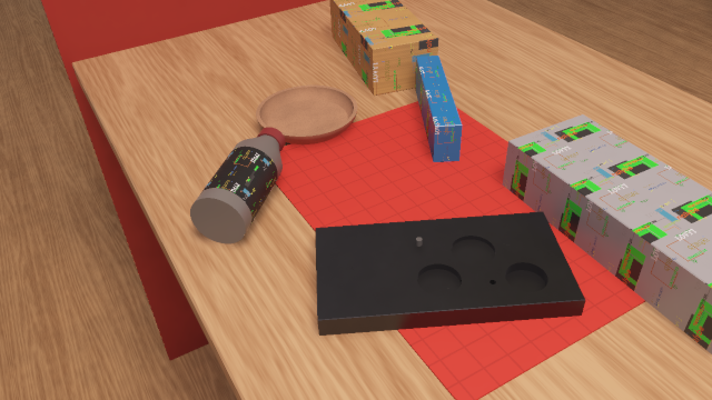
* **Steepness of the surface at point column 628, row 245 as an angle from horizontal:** 90 degrees
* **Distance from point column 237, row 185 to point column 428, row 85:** 27 cm
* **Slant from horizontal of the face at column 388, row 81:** 90 degrees
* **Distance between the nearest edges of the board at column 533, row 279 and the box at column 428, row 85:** 11 cm
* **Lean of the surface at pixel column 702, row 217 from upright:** 90 degrees
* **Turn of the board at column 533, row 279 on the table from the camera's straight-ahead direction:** 88 degrees
